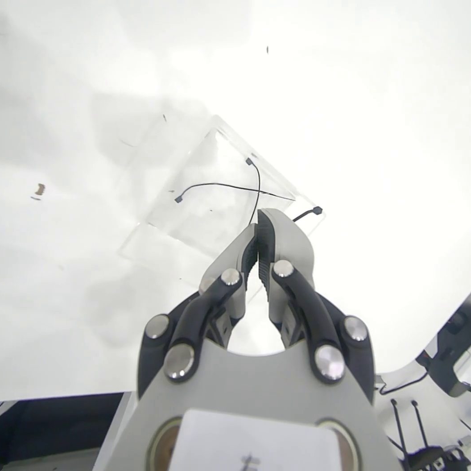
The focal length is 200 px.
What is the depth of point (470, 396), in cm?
234.9
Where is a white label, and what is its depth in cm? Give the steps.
Pixel: (212, 440)
Endpoints: (177, 440), (337, 440)
Apparent size = 337 - 177 = 160 px
Actual size ≈ 3.8 cm
Depth = focal length * actual size / apparent size = 200 * 3.8 / 160 = 4.8 cm
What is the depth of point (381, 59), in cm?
14.4
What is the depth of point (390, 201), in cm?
19.8
